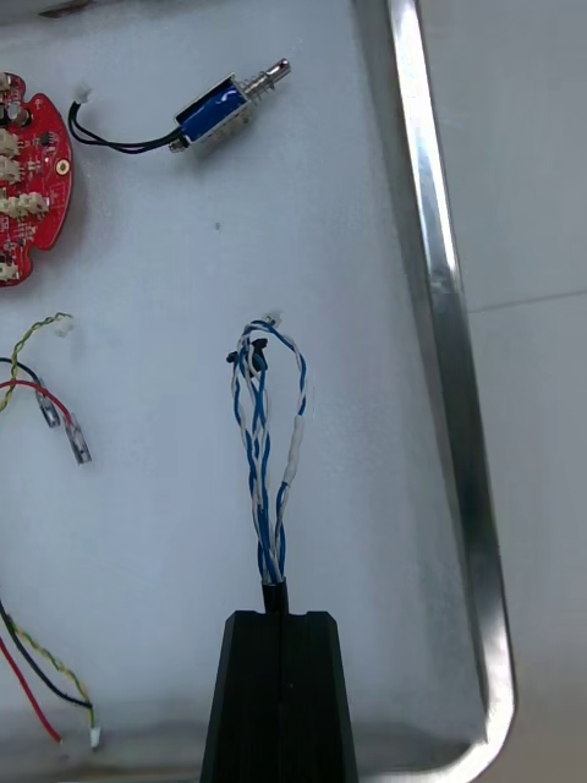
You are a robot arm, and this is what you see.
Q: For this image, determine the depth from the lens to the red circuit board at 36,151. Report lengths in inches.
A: 7.9
